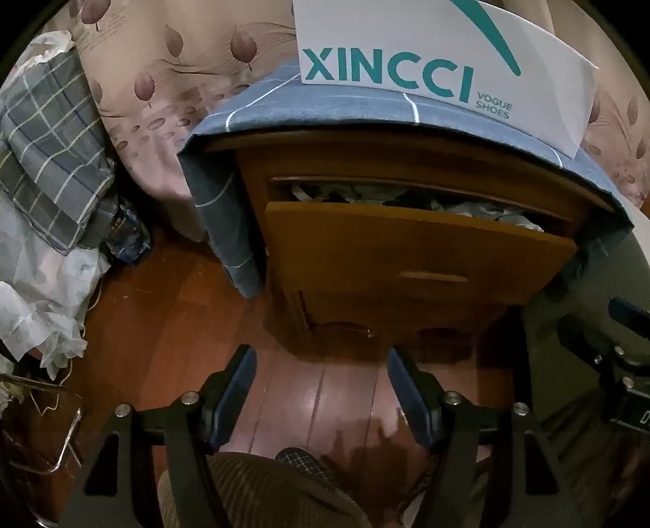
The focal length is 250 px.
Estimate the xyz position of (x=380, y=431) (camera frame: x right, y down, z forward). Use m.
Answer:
(0.123, 0.317, 0.437)

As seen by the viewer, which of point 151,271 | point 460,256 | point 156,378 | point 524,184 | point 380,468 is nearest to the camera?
point 524,184

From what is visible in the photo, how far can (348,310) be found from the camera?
0.49 m

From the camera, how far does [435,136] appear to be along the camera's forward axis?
0.615ft

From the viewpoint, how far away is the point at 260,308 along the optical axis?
605 millimetres

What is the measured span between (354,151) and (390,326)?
405 millimetres

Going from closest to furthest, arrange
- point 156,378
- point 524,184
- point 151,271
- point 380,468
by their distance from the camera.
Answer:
point 524,184 → point 380,468 → point 156,378 → point 151,271

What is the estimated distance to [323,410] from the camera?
1.544ft

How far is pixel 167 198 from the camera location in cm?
54.9

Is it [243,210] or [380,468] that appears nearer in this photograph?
[243,210]

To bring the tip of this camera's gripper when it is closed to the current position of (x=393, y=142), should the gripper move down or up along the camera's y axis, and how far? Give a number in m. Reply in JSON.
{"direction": "up", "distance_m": 0.164}

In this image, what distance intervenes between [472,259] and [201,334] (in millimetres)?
610

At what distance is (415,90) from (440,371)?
0.54 m

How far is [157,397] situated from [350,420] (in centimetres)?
47.7

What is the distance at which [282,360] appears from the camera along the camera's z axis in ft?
1.75

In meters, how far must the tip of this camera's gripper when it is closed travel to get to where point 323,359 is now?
0.43

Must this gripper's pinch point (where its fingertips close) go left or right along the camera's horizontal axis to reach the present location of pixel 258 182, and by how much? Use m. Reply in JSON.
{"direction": "left", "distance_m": 0.071}

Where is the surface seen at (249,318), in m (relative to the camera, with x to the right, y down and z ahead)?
(-0.176, 0.098, 0.594)

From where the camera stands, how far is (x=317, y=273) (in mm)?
388

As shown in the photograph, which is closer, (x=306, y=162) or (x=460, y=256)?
(x=306, y=162)

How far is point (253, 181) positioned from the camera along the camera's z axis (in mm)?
267

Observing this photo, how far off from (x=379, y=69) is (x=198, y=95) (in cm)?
44.6

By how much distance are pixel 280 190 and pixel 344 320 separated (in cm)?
32.7

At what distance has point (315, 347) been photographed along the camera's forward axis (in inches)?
21.52

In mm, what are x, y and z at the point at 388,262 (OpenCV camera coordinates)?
(96, -22, 345)

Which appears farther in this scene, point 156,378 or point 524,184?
point 156,378

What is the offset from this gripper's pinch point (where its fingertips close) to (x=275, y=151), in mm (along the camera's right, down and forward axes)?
(-47, -167, 102)
